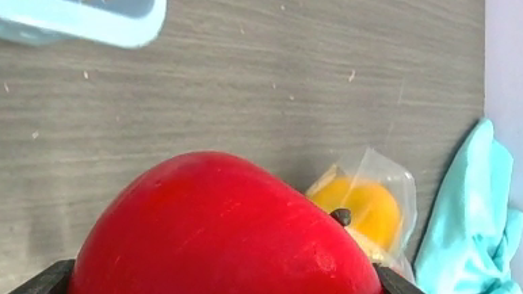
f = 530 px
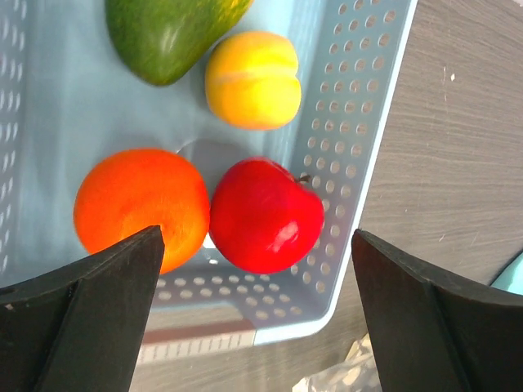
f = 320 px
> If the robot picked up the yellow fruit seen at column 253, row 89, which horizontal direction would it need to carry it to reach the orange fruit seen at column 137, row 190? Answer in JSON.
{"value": "left"}
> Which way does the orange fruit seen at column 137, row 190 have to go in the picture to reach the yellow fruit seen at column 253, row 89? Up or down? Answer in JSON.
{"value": "up"}
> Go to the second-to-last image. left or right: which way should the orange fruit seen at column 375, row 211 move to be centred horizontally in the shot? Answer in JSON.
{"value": "left"}
